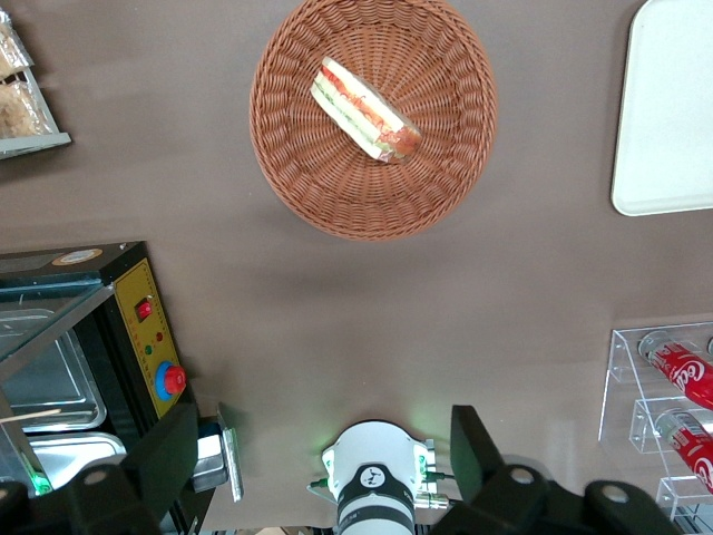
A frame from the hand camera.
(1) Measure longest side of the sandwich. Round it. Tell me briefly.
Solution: I'd say 0.15 m.
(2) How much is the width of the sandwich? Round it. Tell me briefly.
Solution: Best guess: 0.05 m.
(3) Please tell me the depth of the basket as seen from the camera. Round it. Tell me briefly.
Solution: I'd say 0.57 m.
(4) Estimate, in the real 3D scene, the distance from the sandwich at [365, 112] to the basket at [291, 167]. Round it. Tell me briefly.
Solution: About 0.15 m, straight-line.
